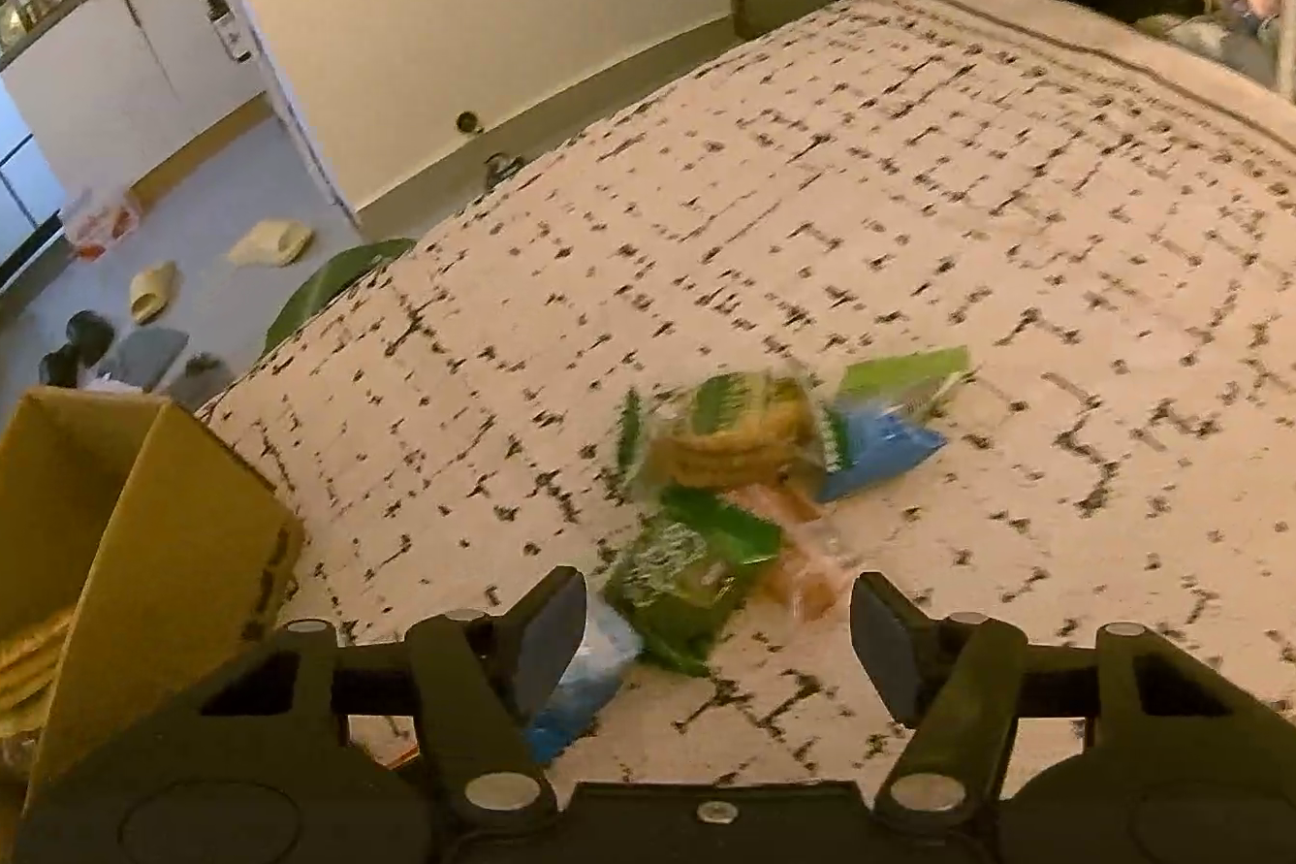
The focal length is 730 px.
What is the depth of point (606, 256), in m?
0.338
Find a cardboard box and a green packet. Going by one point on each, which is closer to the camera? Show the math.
Cardboard box: at (140, 563), depth: about 18.0 cm
Green packet: at (699, 555), depth: about 20.5 cm
Comparison: 18.0 < 20.5
Closer: cardboard box
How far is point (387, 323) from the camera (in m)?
0.336
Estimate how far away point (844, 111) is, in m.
0.365
